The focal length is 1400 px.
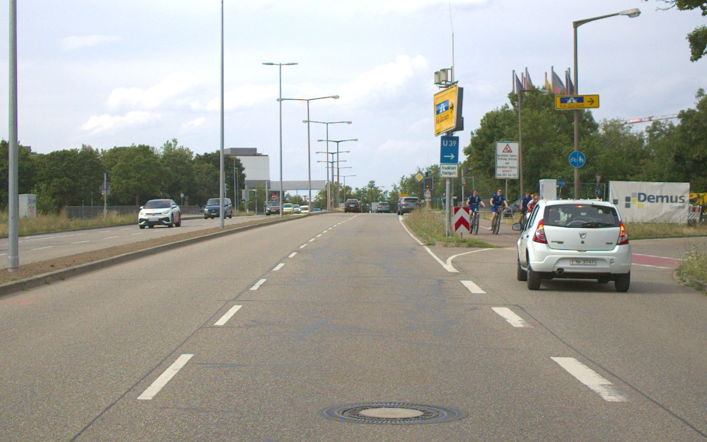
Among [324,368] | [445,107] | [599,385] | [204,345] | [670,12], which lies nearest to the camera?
[599,385]

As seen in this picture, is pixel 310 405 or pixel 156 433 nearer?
pixel 156 433

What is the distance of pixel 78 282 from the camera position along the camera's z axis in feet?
81.5

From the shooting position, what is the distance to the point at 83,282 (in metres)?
25.3

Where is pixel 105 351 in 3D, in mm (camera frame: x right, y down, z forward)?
(-2492, 1294, 14001)

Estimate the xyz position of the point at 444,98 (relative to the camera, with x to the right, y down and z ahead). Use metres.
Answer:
(3.00, -4.01, 46.01)

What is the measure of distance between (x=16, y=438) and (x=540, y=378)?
4.86 metres

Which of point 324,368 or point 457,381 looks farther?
point 324,368

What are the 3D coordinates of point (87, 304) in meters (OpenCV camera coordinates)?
(-3.78, 1.18, 19.83)

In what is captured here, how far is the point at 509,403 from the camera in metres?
10.5

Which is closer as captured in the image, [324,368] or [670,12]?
[324,368]

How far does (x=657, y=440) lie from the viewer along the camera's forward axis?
8.93 metres

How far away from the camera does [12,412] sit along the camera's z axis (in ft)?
32.6

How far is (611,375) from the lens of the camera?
12.3 meters

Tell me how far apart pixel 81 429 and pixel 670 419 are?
4.02 m

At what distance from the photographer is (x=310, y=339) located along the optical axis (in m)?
15.3

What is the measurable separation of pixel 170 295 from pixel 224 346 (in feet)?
24.8

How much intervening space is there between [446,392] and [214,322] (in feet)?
22.0

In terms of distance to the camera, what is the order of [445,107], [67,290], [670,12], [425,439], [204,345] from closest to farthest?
1. [425,439]
2. [204,345]
3. [67,290]
4. [670,12]
5. [445,107]

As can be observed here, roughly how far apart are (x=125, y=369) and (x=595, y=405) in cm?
436

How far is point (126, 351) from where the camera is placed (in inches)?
547

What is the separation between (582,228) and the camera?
903 inches

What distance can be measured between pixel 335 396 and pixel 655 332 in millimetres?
6567
